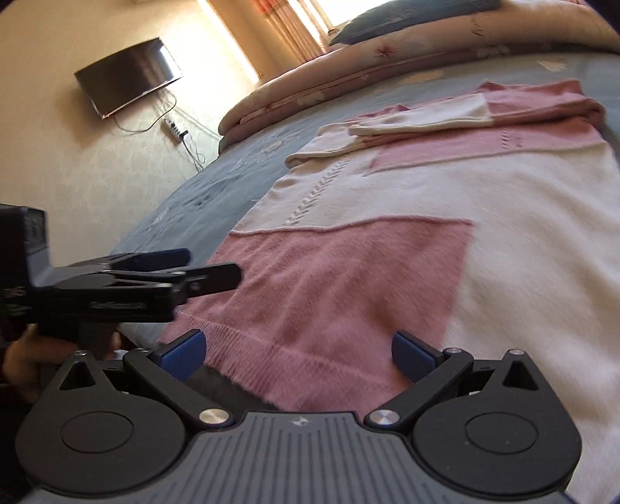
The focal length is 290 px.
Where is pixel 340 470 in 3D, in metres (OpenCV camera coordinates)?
(0.007, 0.036, 0.042)

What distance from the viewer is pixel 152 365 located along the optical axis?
7.6cm

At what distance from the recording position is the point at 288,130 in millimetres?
811

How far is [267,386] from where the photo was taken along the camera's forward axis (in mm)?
169

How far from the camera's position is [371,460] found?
4.4 centimetres

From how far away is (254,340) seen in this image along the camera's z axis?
208mm

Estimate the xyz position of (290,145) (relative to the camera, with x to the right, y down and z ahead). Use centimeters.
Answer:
(-2.2, -28.3, 63.6)

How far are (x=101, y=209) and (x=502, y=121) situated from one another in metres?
1.832

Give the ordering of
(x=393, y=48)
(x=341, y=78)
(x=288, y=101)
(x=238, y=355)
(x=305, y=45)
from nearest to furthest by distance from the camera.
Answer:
(x=238, y=355) → (x=393, y=48) → (x=341, y=78) → (x=288, y=101) → (x=305, y=45)

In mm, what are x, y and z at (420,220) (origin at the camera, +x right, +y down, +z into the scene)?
(89, -34, 199)

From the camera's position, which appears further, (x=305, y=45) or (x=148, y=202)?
(x=305, y=45)

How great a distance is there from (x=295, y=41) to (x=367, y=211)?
2.688 m

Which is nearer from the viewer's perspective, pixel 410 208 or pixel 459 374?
pixel 459 374

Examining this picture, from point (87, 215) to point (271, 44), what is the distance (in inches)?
89.25

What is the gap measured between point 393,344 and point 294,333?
0.253ft

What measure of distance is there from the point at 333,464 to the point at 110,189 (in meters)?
1.877

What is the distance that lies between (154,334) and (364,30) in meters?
1.100

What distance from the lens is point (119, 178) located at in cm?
147.4

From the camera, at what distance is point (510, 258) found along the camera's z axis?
0.444 ft

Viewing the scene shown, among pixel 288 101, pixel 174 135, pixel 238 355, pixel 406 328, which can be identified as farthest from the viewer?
pixel 174 135

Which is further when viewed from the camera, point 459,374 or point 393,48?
point 393,48

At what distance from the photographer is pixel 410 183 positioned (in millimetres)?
245

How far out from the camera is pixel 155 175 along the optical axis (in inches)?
64.76
